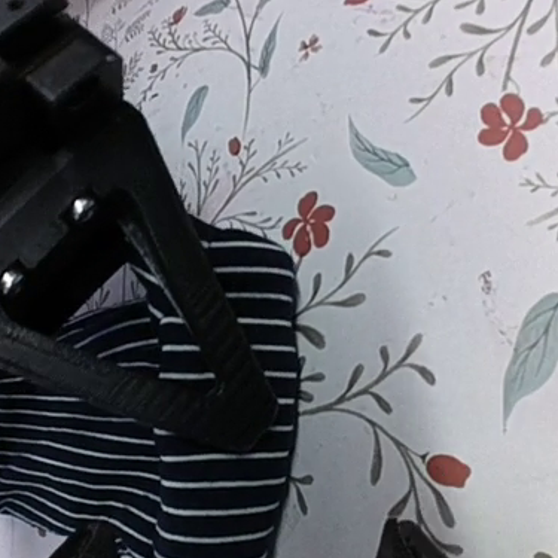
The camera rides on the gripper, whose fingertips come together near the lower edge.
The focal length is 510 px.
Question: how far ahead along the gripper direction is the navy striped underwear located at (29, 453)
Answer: 8 cm

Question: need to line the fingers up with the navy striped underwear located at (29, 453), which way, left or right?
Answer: Left

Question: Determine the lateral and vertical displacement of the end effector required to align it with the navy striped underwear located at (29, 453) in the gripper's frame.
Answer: 9 cm left, 6 cm down

